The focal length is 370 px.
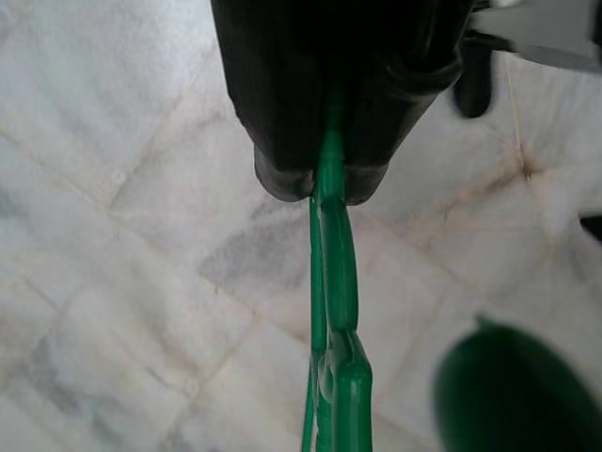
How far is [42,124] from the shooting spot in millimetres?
599

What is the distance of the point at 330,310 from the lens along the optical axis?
0.06 metres

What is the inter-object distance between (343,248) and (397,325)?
617 millimetres

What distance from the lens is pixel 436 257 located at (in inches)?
24.47

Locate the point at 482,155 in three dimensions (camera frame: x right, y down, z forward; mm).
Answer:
(288, -120, 594)

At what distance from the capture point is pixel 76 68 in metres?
0.58

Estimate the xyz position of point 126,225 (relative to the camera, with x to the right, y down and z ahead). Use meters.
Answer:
(-0.293, -0.010, 0.628)

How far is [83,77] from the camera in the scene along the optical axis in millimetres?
586

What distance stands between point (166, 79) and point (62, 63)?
6.46 inches

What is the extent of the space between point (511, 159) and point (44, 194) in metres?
0.77

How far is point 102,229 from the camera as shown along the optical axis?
630mm

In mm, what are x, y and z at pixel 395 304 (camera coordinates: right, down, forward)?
(159, 123, 633)

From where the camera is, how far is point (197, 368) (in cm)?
66.0

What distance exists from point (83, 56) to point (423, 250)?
2.045 ft

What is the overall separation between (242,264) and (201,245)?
0.245ft

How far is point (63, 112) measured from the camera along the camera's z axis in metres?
0.59

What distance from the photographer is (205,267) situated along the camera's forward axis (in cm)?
63.7

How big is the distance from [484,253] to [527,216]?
0.09m
